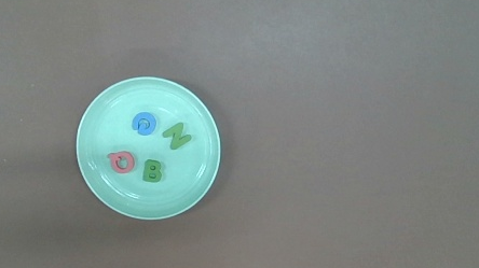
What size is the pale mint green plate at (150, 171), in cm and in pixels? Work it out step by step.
Physical size ≈ 19.7 cm
Opposite edges: (77, 148), (219, 148)
Size in the image = 219 − 77 = 142 px
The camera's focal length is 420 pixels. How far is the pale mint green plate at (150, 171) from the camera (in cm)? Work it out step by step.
Depth = focal length × physical size ÷ size in the image = 420 × 19.7 ÷ 142 = 58.3 cm
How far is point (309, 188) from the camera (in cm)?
61.5
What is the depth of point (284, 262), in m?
0.644
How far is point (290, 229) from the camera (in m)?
0.631
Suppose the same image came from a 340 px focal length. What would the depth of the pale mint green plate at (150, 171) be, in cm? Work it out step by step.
Depth = focal length × physical size ÷ size in the image = 340 × 19.7 ÷ 142 = 47.2 cm
